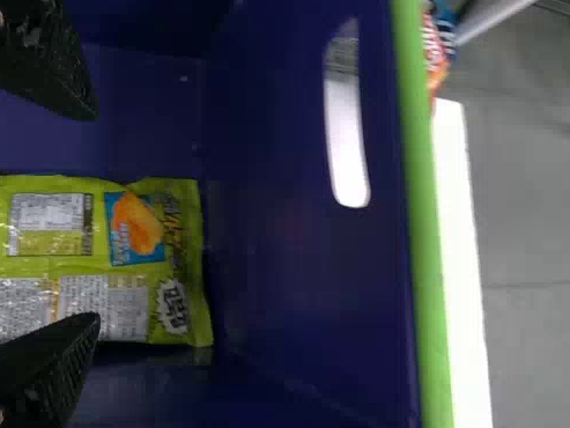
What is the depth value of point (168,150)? About 18.4 inches.
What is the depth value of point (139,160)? About 18.0 inches.
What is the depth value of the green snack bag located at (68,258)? About 15.2 inches.
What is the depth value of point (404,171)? About 8.1 inches.
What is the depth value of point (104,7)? About 15.8 inches.
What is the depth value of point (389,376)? About 8.3 inches.
